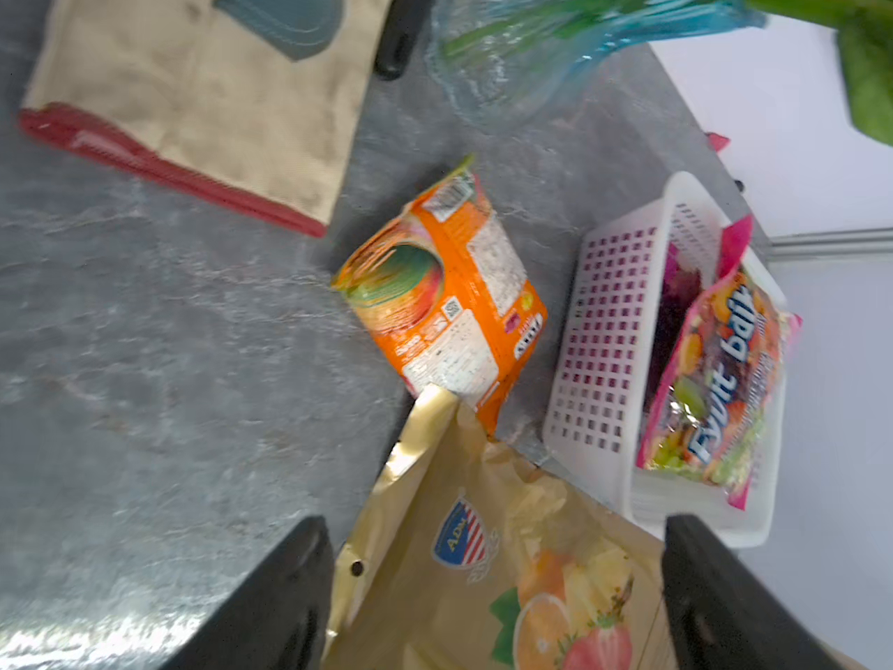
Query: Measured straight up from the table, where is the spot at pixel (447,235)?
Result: Its height is 0.028 m.
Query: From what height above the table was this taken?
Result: The camera is at 0.267 m.
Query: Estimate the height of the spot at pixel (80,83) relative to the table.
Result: It's 0.016 m up.
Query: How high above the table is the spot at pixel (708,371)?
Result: Its height is 0.099 m.
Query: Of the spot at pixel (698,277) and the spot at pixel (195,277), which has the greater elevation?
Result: The spot at pixel (698,277) is higher.
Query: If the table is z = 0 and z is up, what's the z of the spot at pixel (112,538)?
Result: Its height is 0.000 m.
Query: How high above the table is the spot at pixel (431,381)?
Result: Its height is 0.024 m.
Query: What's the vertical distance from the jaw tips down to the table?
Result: The tips are 0.198 m up.
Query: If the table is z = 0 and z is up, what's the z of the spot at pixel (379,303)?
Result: It's 0.023 m up.
